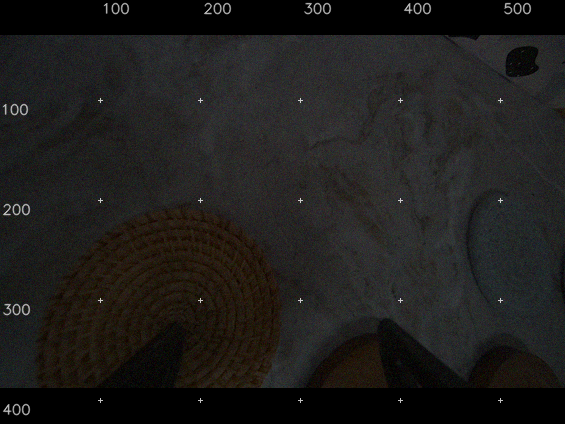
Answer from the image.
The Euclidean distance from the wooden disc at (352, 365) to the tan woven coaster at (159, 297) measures 11.1 centimeters.
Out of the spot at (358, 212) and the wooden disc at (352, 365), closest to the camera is the wooden disc at (352, 365).
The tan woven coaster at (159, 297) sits 9.8 centimeters from the camera.
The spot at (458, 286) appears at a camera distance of 16.1 centimeters.
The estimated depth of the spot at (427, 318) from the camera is 14.7 centimeters.
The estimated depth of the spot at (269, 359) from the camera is 10.7 centimeters.
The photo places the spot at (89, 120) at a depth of 10.4 centimeters.
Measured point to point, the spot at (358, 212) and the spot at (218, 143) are 10.4 centimeters apart.
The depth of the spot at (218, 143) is 12.2 centimeters.
